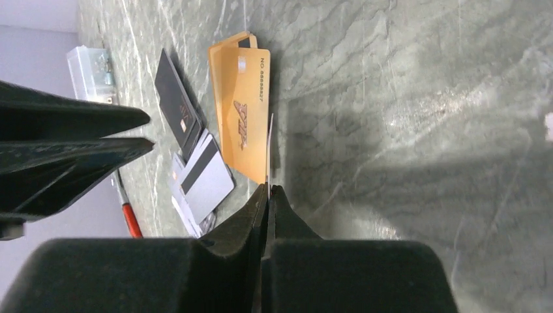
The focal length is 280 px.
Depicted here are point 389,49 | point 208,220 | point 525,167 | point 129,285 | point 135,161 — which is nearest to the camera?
point 129,285

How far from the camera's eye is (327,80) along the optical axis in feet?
0.46

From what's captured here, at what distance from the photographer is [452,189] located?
10.5 centimetres

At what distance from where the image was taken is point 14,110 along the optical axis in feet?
0.47

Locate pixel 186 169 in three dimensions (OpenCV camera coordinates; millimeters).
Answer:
(-96, 14, 286)

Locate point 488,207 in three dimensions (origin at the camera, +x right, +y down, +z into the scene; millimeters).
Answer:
(71, 18, 97)

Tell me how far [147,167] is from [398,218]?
41.1 centimetres

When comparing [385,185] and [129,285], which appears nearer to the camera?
[129,285]

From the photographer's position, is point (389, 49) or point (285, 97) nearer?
point (389, 49)

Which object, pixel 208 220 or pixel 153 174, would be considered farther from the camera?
pixel 153 174

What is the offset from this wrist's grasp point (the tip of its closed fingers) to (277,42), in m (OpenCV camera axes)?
(0.003, -0.083, 0.012)

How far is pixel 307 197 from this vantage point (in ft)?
0.55

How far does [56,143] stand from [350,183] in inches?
6.09

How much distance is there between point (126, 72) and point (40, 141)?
32.7 centimetres

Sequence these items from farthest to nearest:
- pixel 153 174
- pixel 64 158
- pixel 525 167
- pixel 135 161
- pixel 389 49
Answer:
1. pixel 135 161
2. pixel 153 174
3. pixel 64 158
4. pixel 389 49
5. pixel 525 167

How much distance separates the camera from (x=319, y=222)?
0.17 m

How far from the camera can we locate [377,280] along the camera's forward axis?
0.099 feet

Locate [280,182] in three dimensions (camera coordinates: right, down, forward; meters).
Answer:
(-0.001, 0.018, 0.185)

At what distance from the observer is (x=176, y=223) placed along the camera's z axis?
385 millimetres

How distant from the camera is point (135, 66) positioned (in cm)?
38.1

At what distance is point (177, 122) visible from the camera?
283 mm

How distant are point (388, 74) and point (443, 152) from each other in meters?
0.04

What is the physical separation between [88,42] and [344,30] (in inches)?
27.57

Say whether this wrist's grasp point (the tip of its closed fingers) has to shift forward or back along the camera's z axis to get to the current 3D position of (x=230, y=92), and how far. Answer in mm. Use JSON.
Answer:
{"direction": "forward", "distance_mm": 45}

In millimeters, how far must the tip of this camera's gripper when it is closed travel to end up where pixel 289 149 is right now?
33

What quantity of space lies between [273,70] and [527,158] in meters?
0.12

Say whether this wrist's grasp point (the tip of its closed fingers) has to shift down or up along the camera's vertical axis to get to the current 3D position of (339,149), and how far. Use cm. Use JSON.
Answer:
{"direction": "up", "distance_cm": 2.2}
